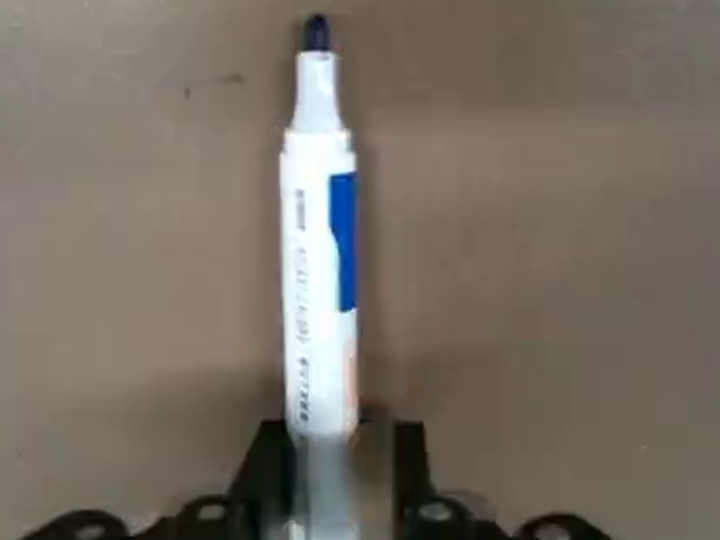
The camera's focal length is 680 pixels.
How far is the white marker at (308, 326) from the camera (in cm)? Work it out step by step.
Real span ≈ 1.5 cm
Edge pixels: (282, 327), (356, 326)
Span in pixels = √((356 - 282)² + (327 - 326)²) = 74 px
Depth = focal length × real span / span in pixels = 680 × 1.5 / 74 = 13.8 cm
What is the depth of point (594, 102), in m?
0.141
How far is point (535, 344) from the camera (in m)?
0.157
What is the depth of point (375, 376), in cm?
15.8
